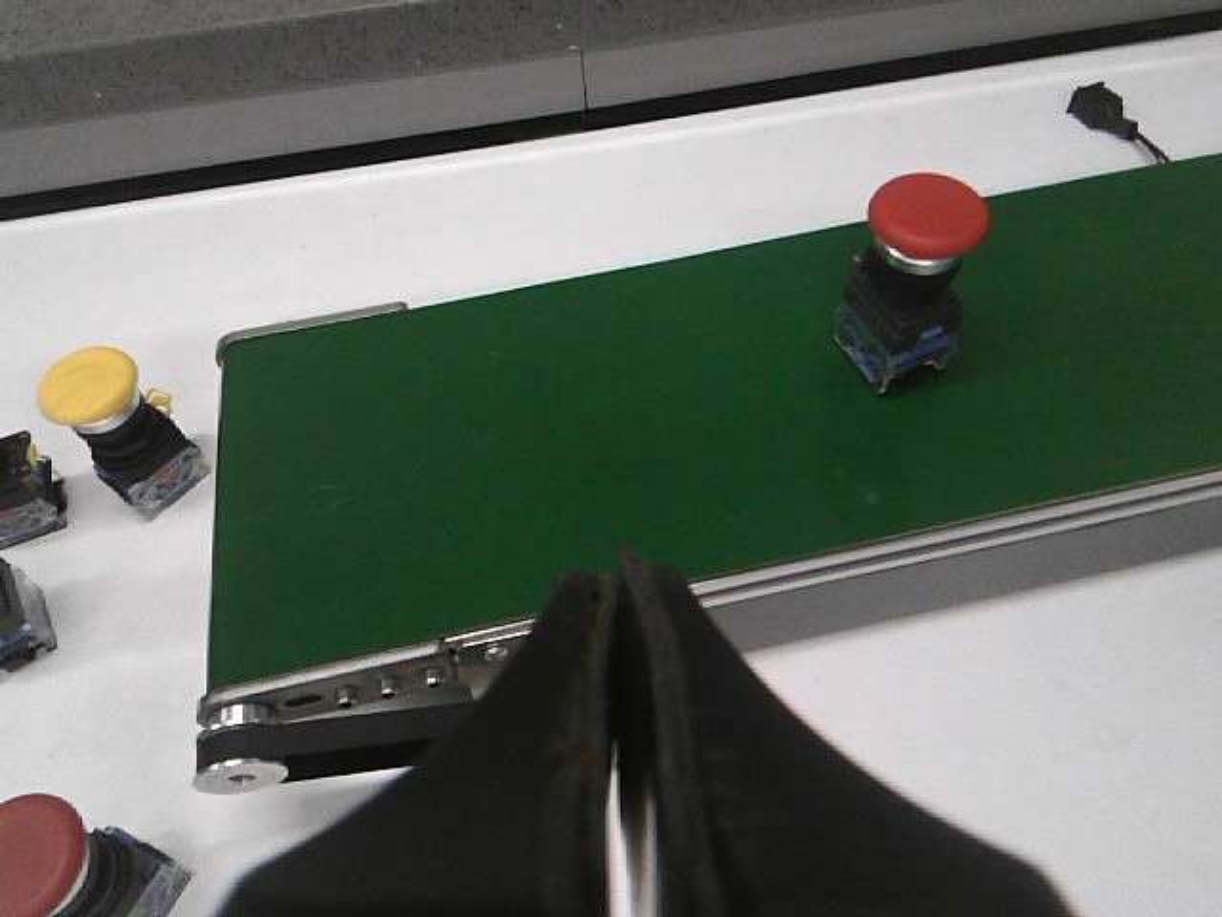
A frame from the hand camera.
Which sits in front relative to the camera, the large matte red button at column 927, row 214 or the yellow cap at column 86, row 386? large matte red button
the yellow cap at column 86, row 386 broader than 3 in No
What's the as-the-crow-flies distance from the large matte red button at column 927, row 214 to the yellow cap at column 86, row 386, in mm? 317
